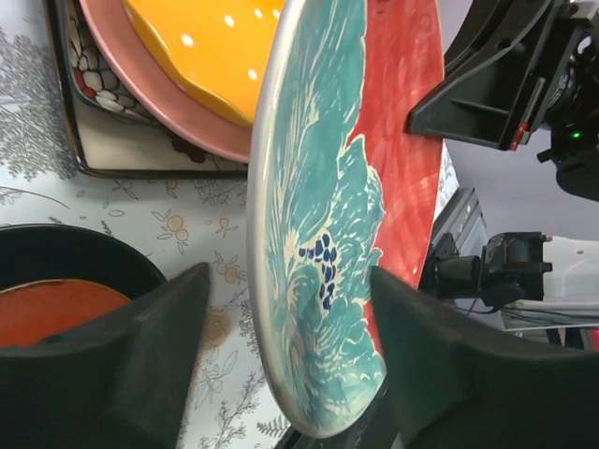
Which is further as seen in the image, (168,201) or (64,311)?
(168,201)

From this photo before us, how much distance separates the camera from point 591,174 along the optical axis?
30.7 centimetres

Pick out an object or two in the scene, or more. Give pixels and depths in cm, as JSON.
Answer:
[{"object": "pink plate", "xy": [168, 103], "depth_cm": 22.0}]

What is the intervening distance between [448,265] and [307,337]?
0.451 meters

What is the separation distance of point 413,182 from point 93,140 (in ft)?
0.656

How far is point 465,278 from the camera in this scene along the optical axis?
51.1cm

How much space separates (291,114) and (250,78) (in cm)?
17.3

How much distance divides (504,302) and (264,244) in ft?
1.592

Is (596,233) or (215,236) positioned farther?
(596,233)

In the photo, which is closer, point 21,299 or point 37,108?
point 21,299

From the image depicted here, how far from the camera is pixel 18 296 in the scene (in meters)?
0.160

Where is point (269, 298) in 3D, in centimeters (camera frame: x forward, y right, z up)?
(9.7, -0.6, -1.9)

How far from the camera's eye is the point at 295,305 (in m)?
0.132

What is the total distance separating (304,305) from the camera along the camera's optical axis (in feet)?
0.463

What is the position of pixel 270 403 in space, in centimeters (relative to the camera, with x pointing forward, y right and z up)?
(30.0, -1.7, -14.4)

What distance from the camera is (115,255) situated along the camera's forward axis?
0.192m

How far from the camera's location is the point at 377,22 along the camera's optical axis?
15.9cm

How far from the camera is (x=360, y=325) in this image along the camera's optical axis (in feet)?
0.630
